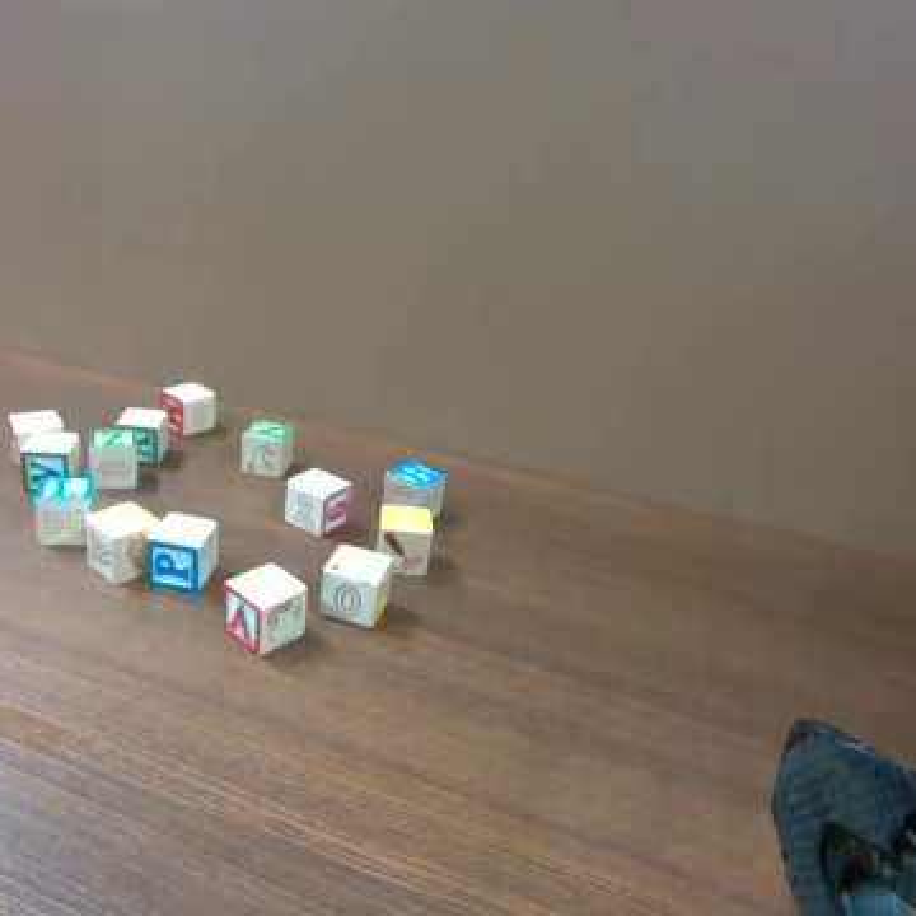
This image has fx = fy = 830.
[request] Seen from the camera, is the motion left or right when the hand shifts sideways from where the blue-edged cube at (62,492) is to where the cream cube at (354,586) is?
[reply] right
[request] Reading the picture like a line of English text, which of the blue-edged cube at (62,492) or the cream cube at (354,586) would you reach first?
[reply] the blue-edged cube
